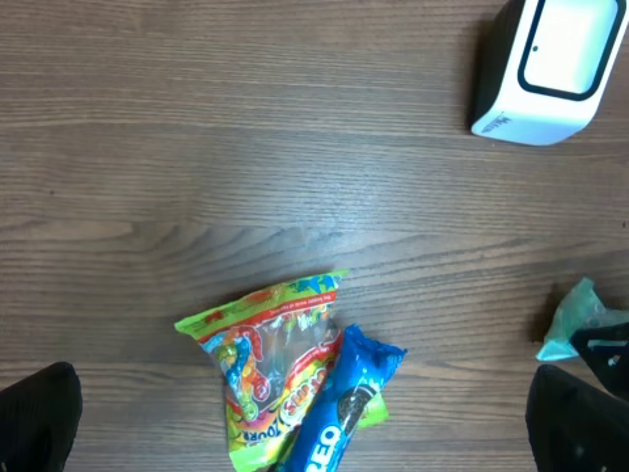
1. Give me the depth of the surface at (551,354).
Looks like 16.0 inches.
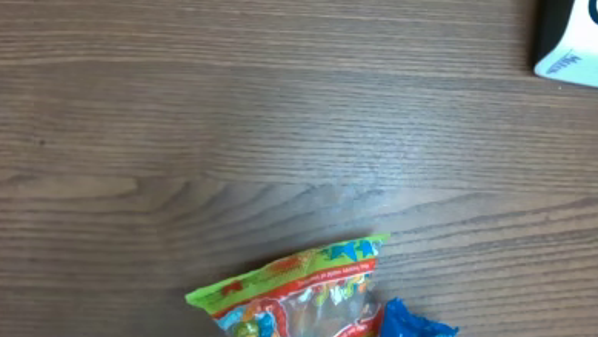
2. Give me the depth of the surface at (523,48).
Looks like 16.0 inches.
